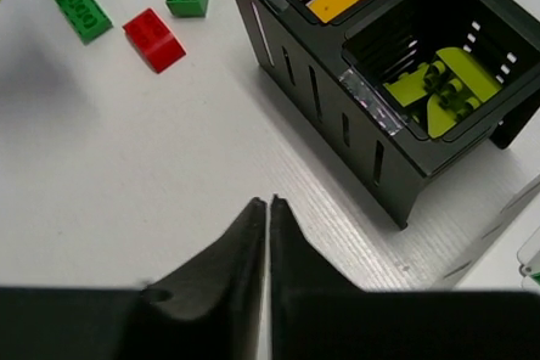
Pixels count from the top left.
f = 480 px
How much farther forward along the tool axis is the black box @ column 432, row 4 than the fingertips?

roughly 17.8 centimeters

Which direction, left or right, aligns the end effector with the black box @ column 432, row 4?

right

